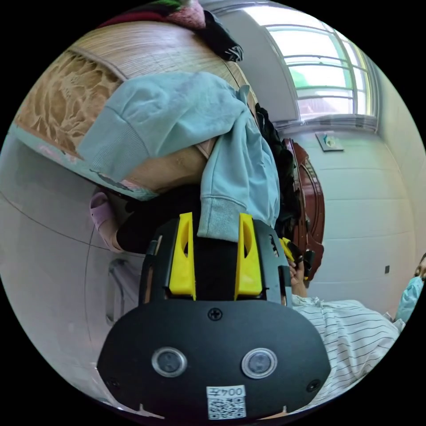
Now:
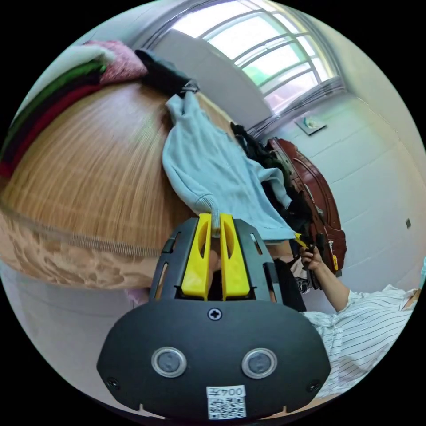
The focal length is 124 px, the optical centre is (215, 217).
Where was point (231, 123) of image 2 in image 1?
[257, 104]
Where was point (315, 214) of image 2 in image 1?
[302, 219]
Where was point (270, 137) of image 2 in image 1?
[287, 137]
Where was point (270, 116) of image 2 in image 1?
[295, 120]
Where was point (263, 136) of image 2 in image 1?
[281, 134]
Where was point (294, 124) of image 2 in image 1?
[314, 136]
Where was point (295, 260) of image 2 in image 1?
hidden
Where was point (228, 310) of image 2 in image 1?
on the gripper
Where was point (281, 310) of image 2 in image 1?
on the gripper
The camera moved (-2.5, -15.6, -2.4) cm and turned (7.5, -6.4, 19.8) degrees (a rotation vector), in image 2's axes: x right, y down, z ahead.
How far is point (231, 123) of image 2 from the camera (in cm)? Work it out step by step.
Same point in image 1: (257, 104)
Lens distortion: too large to triangulate
Depth by eye ~ 101.9 cm
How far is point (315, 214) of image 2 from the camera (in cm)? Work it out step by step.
Same point in image 1: (302, 219)
Lens distortion: too large to triangulate
Depth by eye ~ 119.0 cm
